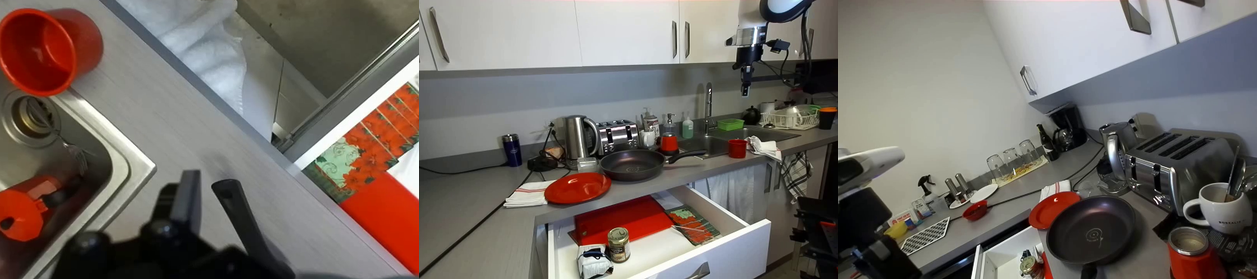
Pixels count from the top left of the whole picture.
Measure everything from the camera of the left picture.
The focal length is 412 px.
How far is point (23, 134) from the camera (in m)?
0.771
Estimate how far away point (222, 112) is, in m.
0.499
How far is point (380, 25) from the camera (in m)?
1.316
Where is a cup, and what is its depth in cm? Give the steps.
Position in the image: (89, 43)
Edge pixels: (48, 10), (48, 95)
Size in pixels = 95 - 10 = 85 px
Physical size: about 8.7 cm
Depth = focal length * physical size / size in pixels = 412 * 8.7 / 85 = 42.2 cm
